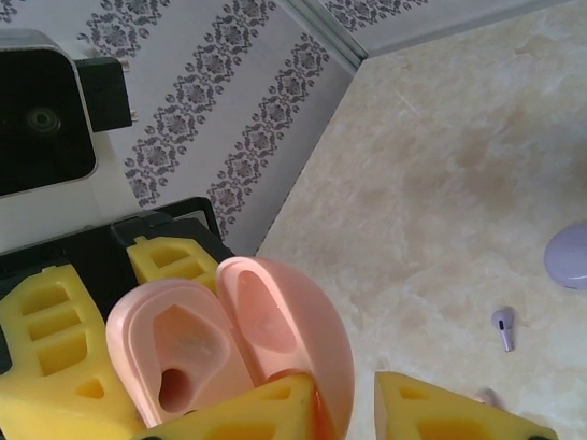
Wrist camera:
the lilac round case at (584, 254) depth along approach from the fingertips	19.5 centimetres
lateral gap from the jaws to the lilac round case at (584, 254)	right 17.2 centimetres
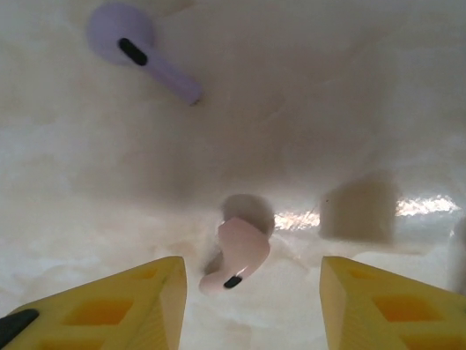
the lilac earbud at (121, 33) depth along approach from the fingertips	1.5 centimetres
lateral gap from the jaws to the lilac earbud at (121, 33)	left 3.1 centimetres
